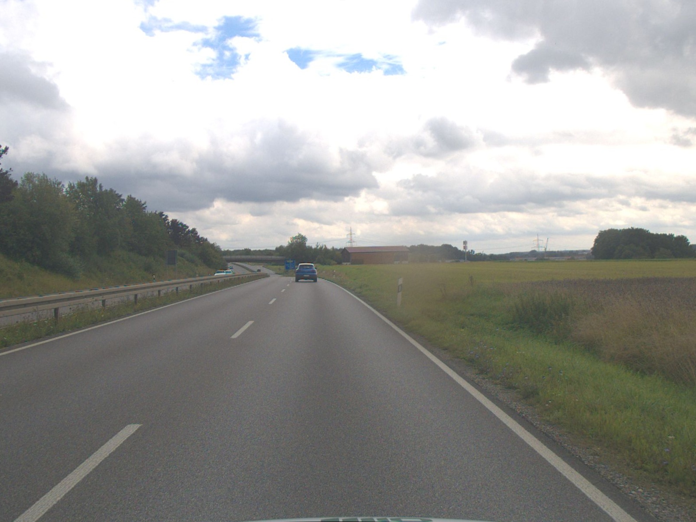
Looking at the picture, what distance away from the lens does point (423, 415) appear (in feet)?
23.3

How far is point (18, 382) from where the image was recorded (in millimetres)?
9003

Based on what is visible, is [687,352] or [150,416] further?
[687,352]

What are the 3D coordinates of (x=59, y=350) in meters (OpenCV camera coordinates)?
(-5.08, 1.51, 12.34)

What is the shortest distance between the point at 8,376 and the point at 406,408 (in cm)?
563

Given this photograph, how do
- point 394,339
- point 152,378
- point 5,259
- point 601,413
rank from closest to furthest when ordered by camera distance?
point 601,413, point 152,378, point 394,339, point 5,259

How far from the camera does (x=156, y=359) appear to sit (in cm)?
1105

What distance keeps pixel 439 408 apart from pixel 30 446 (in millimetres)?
3982

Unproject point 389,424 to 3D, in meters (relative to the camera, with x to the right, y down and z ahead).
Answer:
(0.40, 1.49, 6.74)

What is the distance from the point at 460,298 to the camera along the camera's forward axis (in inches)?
1051

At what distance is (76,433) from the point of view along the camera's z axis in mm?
6316

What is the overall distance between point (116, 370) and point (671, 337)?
28.8 feet

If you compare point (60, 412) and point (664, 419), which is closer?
point (664, 419)

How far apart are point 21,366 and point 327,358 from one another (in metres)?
4.59

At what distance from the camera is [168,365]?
34.2 feet

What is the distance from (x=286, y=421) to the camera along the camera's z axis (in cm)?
666

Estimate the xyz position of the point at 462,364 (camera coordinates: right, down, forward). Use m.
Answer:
(1.78, 1.54, 10.96)

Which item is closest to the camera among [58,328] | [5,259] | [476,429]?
[476,429]

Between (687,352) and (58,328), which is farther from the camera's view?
(58,328)

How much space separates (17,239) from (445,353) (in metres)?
49.7

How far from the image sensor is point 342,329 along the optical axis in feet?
53.0

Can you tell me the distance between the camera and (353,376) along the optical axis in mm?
9459

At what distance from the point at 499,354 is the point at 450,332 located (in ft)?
9.79
